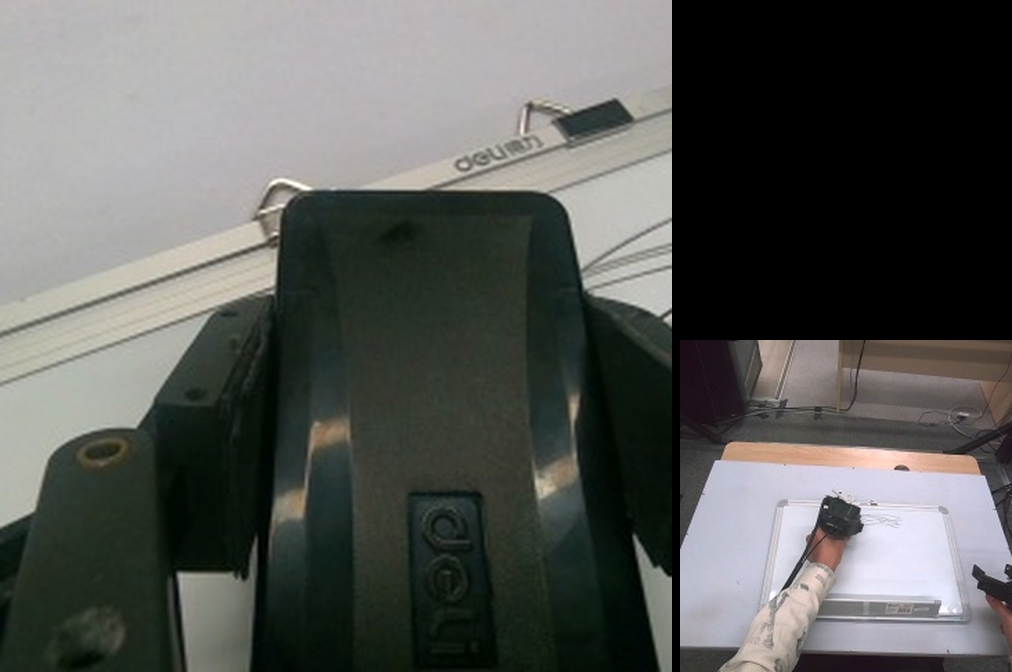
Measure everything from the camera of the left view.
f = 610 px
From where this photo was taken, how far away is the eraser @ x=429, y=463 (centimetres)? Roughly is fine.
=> 8 centimetres.
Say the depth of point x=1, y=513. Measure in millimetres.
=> 113 millimetres.
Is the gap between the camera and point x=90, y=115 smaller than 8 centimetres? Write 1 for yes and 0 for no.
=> 0
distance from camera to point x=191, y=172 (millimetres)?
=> 159 millimetres.
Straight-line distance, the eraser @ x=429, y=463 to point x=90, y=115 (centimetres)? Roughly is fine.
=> 15 centimetres.
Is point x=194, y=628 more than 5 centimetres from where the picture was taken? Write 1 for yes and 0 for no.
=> 1
